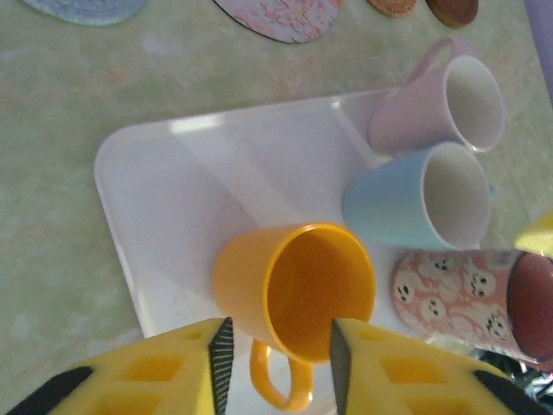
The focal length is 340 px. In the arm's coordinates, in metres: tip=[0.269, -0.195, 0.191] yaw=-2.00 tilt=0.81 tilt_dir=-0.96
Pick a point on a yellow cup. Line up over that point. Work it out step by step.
Yellow cup: at (285, 280)
Where the gripper would land: (168, 280)
Gap right in the image: about 0.093 m
Gap up in the image: about -0.001 m
Image right, in the arm's axes = (cos(yaw), sin(yaw)) = (cos(-2.00), sin(-2.00)) = (-0.416, -0.909)
Image up, in the arm's axes = (-sin(yaw), cos(yaw)) = (0.909, -0.416)
Move = gap right * image right + gap up * image up = 0.093 * (-0.416, -0.909) + (-0.001) * (0.909, -0.416) = (-0.040, -0.084) m
Target = tip + move = (0.269, -0.195) + (-0.040, -0.084) = (0.229, -0.279) m
Distance to move = sqrt((-0.040)^2 + (-0.084)^2) = 0.093 m
Lined up before the move (within 0.02 m)? 0.093 >= 0.02, so no
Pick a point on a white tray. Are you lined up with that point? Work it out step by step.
White tray: at (185, 183)
Where the gripper would land: (168, 280)
Gap right in the image: about 0.007 m
Gap up in the image: about 0.073 m
Image right, in the arm's axes = (cos(yaw), sin(yaw)) = (cos(-2.00), sin(-2.00)) = (-0.416, -0.909)
Image up, in the arm's axes = (-sin(yaw), cos(yaw)) = (0.909, -0.416)
Move = gap right * image right + gap up * image up = 0.007 * (-0.416, -0.909) + 0.073 * (0.909, -0.416) = (0.063, -0.037) m
Target = tip + move = (0.269, -0.195) + (0.063, -0.037) = (0.332, -0.232) m
Distance to move = sqrt(0.063^2 + (-0.037)^2) = 0.073 m
Lined up (within 0.02 m)? 0.073 >= 0.02, so no
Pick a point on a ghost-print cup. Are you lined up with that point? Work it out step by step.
Ghost-print cup: at (486, 298)
Where the gripper would land: (168, 280)
Gap right in the image: about 0.220 m
Gap up in the image: about -0.012 m
Image right, in the arm's axes = (cos(yaw), sin(yaw)) = (cos(-2.00), sin(-2.00)) = (-0.416, -0.909)
Image up, in the arm's axes = (-sin(yaw), cos(yaw)) = (0.909, -0.416)
Move = gap right * image right + gap up * image up = 0.220 * (-0.416, -0.909) + (-0.012) * (0.909, -0.416) = (-0.102, -0.195) m
Target = tip + move = (0.269, -0.195) + (-0.102, -0.195) = (0.167, -0.390) m
Distance to move = sqrt((-0.102)^2 + (-0.195)^2) = 0.220 m
Lined up (within 0.02 m)? 0.220 >= 0.02, so no
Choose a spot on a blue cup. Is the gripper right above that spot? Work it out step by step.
Blue cup: at (448, 181)
Where the gripper would land: (168, 280)
Gap right in the image: about 0.216 m
Gap up in the image: about 0.085 m
Image right, in the arm's axes = (cos(yaw), sin(yaw)) = (cos(-2.00), sin(-2.00)) = (-0.416, -0.909)
Image up, in the arm's axes = (-sin(yaw), cos(yaw)) = (0.909, -0.416)
Move = gap right * image right + gap up * image up = 0.216 * (-0.416, -0.909) + 0.085 * (0.909, -0.416) = (-0.013, -0.232) m
Target = tip + move = (0.269, -0.195) + (-0.013, -0.232) = (0.256, -0.427) m
Distance to move = sqrt((-0.013)^2 + (-0.232)^2) = 0.232 m
Lined up (within 0.02 m)? 0.232 >= 0.02, so no
